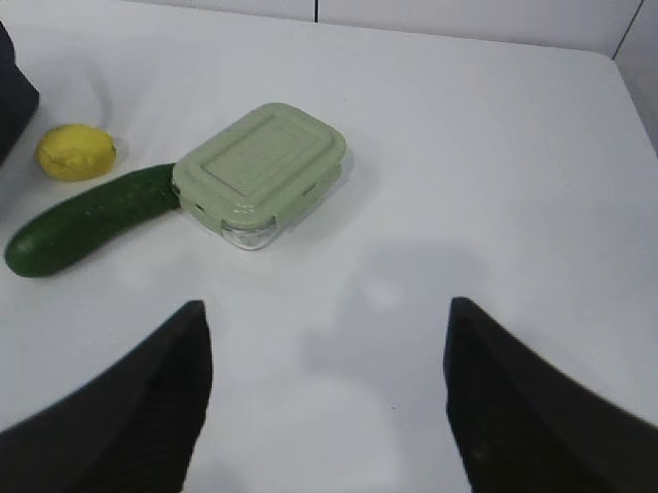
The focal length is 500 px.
By how much, and which way, is the cucumber off to the side of the gripper (inches)?
=> 7.3 inches left.
How far should the end effector advance along its axis to be level with the cucumber (inches)?
=> 10.8 inches.
how far forward along the tool axis is the lemon relative to the finger tips
(in inches)
=> 13.6 inches.
For alignment with the lunch box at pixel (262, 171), is a left correction of the hand required?
=> Yes.
How far in the gripper's pointing direction does the lunch box lie beyond the fingertips (inches)?
=> 11.7 inches.
Side offset from my fingertips to the lemon (inches)?
=> 8.5 inches left.
